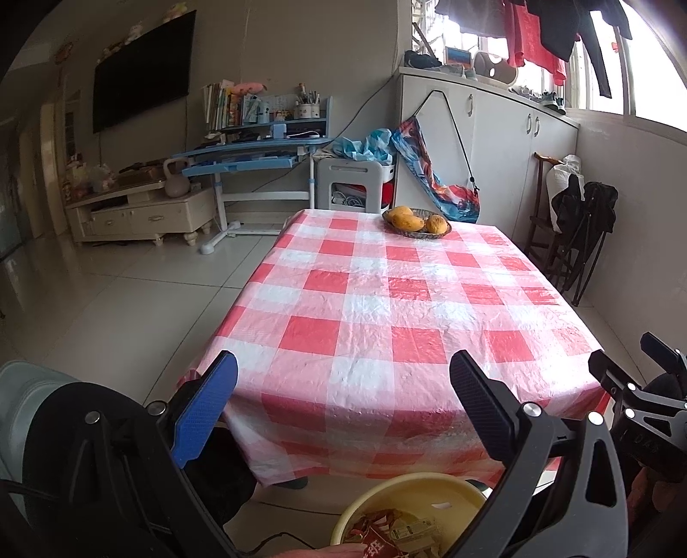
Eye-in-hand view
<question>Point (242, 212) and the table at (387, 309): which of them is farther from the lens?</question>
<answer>point (242, 212)</answer>
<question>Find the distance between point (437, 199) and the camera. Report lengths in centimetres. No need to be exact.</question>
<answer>128 cm</answer>
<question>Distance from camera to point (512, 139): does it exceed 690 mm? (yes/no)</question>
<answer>yes</answer>
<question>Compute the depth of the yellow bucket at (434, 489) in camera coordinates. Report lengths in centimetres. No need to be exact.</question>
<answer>28 cm</answer>
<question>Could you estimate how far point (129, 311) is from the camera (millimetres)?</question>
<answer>898 mm</answer>
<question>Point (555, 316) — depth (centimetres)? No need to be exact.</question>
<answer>29 cm</answer>
